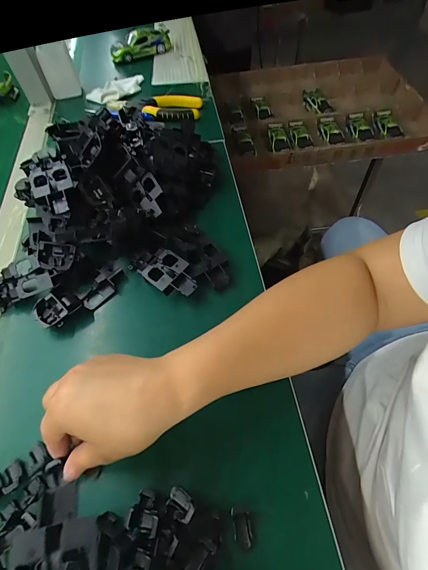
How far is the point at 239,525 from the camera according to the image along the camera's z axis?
24.4 centimetres

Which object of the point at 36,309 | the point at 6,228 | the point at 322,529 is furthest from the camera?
the point at 6,228

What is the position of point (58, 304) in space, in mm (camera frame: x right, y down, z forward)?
(-167, 21, 339)

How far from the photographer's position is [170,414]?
0.733 ft

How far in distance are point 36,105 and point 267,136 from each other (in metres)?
0.551

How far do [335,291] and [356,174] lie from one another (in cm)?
122.1

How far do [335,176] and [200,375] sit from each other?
1271mm

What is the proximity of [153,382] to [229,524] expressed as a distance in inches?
5.14

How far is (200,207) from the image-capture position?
431mm

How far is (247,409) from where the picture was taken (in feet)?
0.947

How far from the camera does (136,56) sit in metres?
0.637

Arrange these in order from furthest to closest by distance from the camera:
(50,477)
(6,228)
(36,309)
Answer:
(6,228)
(36,309)
(50,477)

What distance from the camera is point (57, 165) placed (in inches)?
14.44

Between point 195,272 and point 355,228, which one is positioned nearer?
point 195,272

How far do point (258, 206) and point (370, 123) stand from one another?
1.257ft

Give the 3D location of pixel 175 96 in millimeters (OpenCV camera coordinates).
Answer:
(-65, -318, 534)

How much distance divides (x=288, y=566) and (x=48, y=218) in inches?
15.87

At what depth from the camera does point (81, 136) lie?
0.400 metres

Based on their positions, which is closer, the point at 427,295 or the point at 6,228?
the point at 427,295

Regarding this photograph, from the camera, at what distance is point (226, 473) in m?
0.270

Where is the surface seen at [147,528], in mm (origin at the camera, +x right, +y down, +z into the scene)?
(-49, 180, 233)

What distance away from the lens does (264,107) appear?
0.887 meters

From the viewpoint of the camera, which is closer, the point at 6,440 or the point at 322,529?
the point at 322,529
